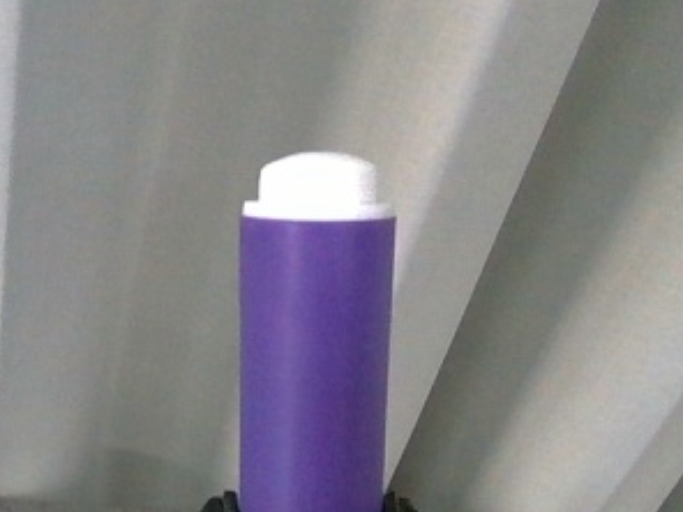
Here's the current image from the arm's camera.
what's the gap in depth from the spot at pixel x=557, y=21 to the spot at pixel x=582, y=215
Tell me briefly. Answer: It's 88 mm farther away.
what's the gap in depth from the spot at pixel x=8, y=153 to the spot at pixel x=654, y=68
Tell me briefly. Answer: It's 81 mm farther away.
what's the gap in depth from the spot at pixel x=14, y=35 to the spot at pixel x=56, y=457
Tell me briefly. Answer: It's 117 mm farther away.
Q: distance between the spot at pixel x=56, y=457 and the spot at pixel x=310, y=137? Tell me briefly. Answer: I'd say 185 mm.
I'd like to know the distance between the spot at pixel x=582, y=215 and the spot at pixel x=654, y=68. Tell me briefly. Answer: About 68 mm apart.
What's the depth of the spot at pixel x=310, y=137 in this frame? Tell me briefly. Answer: I'd estimate 383 mm.
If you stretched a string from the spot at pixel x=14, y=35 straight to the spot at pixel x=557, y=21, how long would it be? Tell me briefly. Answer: That's roughly 184 mm.
